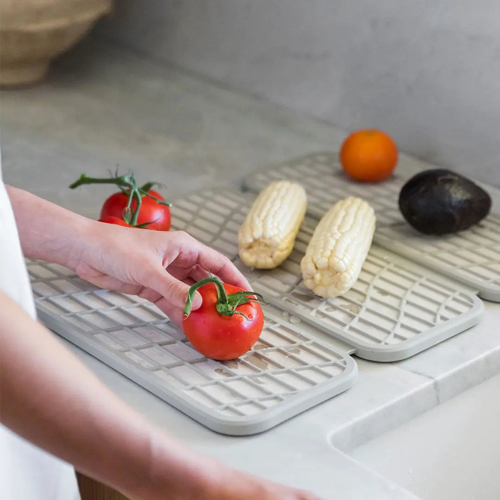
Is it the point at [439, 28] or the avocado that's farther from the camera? the point at [439, 28]
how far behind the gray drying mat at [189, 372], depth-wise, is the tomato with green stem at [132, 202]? 18.6 cm
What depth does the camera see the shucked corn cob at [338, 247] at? 115.0 cm
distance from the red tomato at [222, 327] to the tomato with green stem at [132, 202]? 24.8 cm
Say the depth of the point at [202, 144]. 157.8 cm
